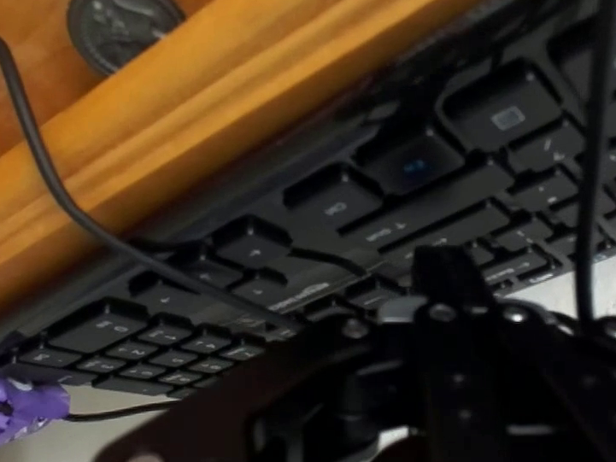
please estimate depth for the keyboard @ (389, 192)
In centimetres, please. 16.1 centimetres
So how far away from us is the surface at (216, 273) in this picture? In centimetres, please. 18.3 centimetres
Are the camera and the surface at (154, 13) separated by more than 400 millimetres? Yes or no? no
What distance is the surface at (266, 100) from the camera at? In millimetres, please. 142 millimetres
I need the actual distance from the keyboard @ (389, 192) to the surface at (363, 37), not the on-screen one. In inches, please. 1.8 inches
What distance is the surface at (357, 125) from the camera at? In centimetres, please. 13.6 centimetres
